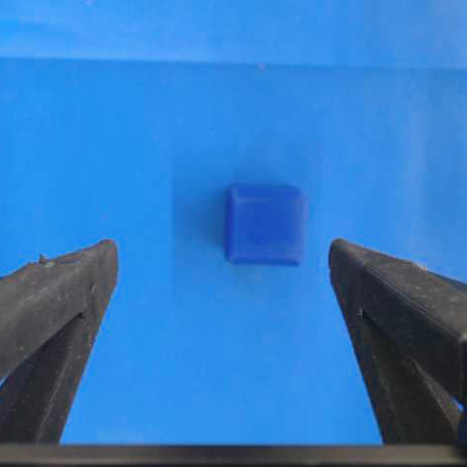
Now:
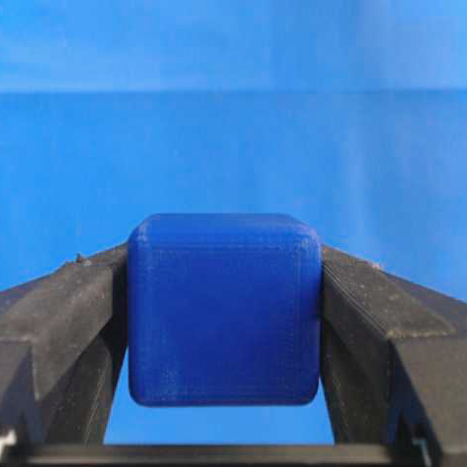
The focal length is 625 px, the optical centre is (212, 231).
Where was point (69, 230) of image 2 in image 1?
[90, 218]
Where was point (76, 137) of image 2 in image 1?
[100, 114]
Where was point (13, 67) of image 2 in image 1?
[29, 29]
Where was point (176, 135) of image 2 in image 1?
[213, 116]
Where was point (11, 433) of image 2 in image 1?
on the gripper
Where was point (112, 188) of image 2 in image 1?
[139, 174]
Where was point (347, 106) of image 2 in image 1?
[410, 89]
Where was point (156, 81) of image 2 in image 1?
[193, 52]
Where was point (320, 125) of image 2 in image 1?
[377, 109]
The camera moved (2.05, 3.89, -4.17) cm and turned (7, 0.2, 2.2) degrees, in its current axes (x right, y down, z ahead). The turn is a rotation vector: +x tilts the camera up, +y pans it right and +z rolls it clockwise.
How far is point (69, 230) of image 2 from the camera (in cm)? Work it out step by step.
Match in image 1: (90, 218)
Lens distortion: small
Corrected for the turn = (90, 218) rotated by (-7, -0.2, -2.2) degrees = (88, 299)
Parallax in y = 299 − 230 = 69 px
Pixels from centre = 299 − 231 = 68 px
Depth = (focal length × move down − pixels from centre × move ahead) ÷ parallax = (625 × 3.89 − 68 × (-4.17)) ÷ 69 = (2431.25 − (-283.56)) ÷ 69 = 2714.81 ÷ 69 = 39.3 cm
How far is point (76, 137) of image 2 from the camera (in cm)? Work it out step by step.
Match in image 1: (100, 114)
Lens distortion: small
Corrected for the turn = (100, 114) rotated by (-7, -0.2, -2.2) degrees = (97, 196)
Parallax in y = 196 − 137 = 59 px
Pixels from centre = 196 − 231 = -35 px
Depth = (focal length × move down − pixels from centre × move ahead) ÷ parallax = (625 × 3.89 − (-35) × (-4.17)) ÷ 59 = (2431.25 − 145.95) ÷ 59 = 2285.3 ÷ 59 = 38.7 cm
